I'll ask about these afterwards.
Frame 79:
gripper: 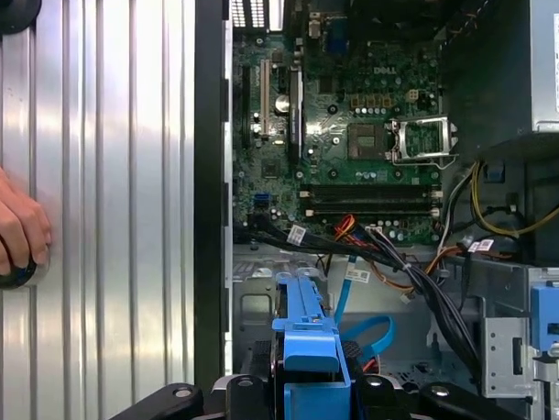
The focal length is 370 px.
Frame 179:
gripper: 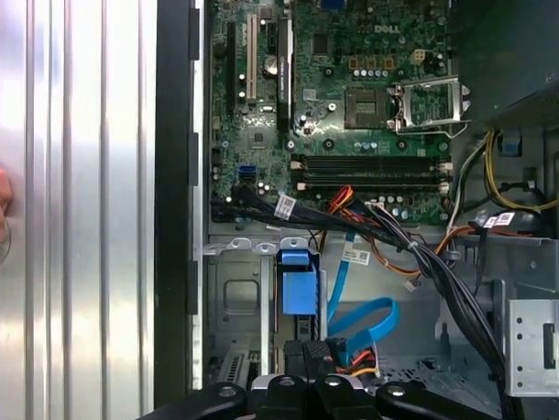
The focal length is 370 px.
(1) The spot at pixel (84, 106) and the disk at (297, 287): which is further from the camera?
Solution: spot at pixel (84, 106)
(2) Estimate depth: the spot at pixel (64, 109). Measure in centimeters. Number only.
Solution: 38.7
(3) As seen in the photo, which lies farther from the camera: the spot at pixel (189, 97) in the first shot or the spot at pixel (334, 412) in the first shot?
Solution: spot at pixel (189, 97) in the first shot
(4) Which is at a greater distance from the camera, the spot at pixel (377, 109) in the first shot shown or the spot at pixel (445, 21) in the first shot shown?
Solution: spot at pixel (377, 109) in the first shot shown
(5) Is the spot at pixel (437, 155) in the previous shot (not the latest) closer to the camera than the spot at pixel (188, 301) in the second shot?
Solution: No.
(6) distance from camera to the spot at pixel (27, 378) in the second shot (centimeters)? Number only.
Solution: 37.6
